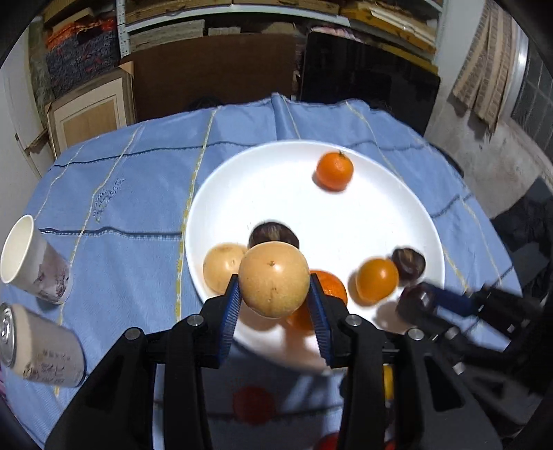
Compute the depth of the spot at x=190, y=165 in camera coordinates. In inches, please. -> 10.5 in
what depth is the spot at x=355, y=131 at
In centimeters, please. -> 34.6 cm
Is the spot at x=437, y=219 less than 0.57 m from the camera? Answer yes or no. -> yes
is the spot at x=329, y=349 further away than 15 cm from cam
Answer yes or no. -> no
